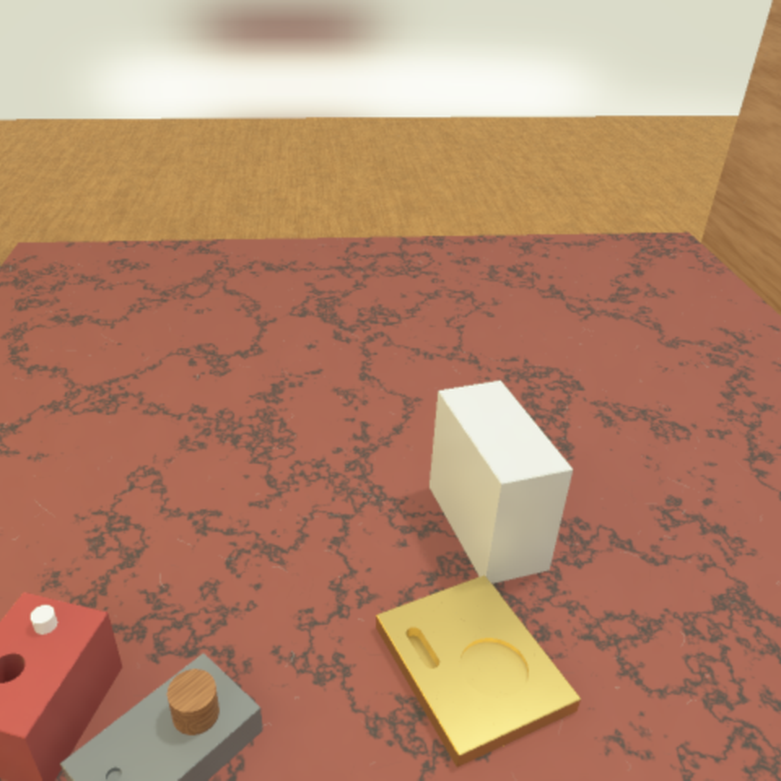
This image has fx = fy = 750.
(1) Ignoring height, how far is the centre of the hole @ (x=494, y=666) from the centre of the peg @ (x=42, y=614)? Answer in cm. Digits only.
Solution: 24.1
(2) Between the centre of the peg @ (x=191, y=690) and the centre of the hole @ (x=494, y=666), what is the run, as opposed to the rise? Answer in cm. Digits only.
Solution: 16.4
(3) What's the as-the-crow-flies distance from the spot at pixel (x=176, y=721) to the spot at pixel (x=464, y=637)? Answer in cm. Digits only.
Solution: 16.7
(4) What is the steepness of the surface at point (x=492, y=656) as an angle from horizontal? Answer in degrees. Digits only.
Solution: 0
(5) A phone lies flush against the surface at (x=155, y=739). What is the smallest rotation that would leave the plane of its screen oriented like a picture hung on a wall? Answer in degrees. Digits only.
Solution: 90
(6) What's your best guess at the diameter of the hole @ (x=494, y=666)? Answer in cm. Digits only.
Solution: 3.8
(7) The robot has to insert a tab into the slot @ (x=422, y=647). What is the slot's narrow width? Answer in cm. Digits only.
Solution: 0.9
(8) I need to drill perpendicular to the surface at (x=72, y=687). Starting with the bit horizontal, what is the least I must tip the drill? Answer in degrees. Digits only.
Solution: 0
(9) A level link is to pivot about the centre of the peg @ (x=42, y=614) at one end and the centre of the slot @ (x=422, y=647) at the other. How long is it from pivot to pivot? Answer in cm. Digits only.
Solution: 20.3
